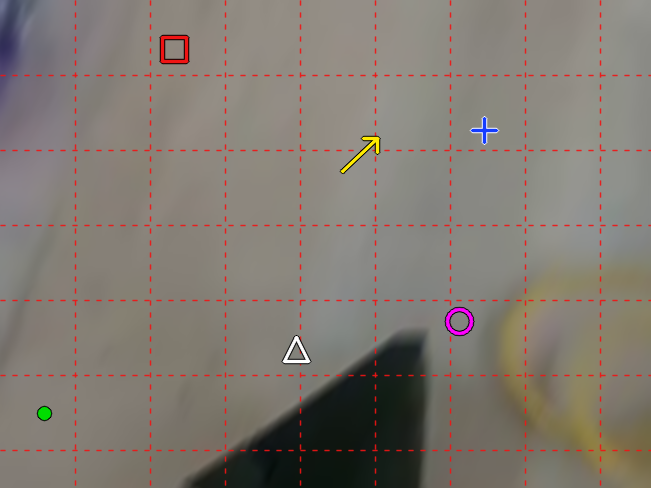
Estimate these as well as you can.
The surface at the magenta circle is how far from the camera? 5.8 in
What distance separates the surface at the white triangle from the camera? 5.8 in
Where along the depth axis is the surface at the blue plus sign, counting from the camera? 6.0 in
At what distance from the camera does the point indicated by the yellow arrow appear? 6.1 in
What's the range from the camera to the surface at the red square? 6.4 in
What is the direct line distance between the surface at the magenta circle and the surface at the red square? 2.8 in
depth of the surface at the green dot 5.9 in
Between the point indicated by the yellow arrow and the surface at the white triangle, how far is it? 1.6 in
